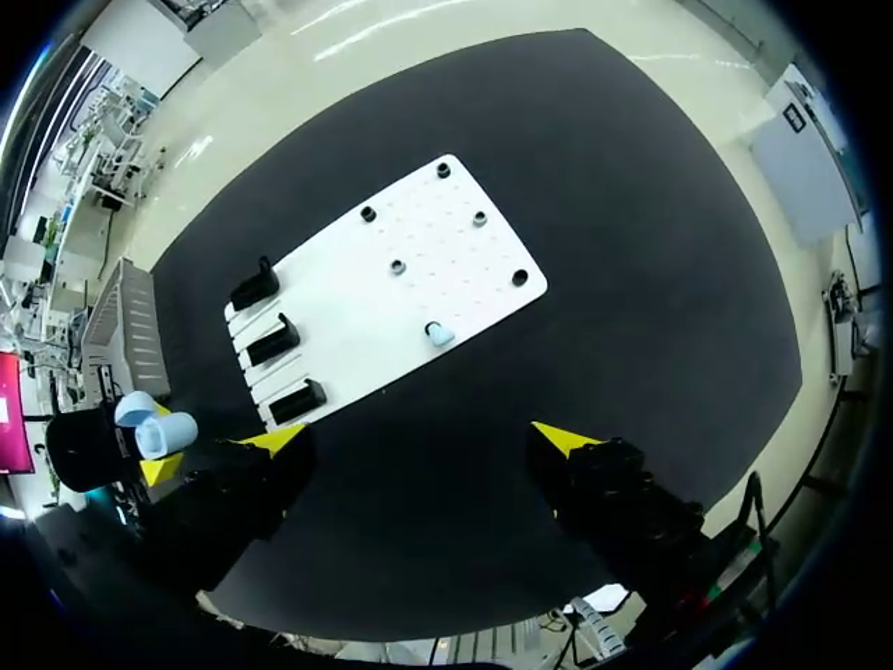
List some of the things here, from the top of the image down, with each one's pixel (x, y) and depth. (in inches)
white pegboard: [417, 270], 9.7 in
black plastic holder: [265, 284], 9.6 in
light blue plastic piece: [440, 335], 8.6 in
black plastic holder: [278, 342], 9.4 in
black plastic holder: [311, 395], 8.8 in

